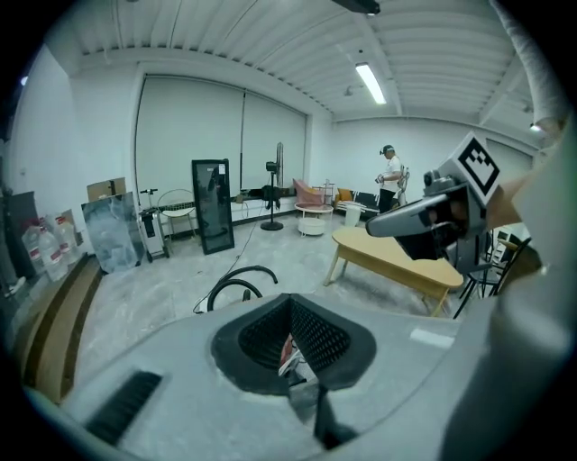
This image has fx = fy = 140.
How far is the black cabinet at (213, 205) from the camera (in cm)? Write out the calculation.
Real size ≈ 38.0 cm
Opposite edges: (195, 207), (230, 205)
Size in the image = √((230 − 195)² + (207 − 205)²) = 35 px
Depth = focal length × real size ÷ size in the image = 140 × 38.0 ÷ 35 = 152.0 cm
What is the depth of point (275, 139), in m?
2.724
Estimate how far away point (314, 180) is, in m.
3.580
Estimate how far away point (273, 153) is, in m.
2.809
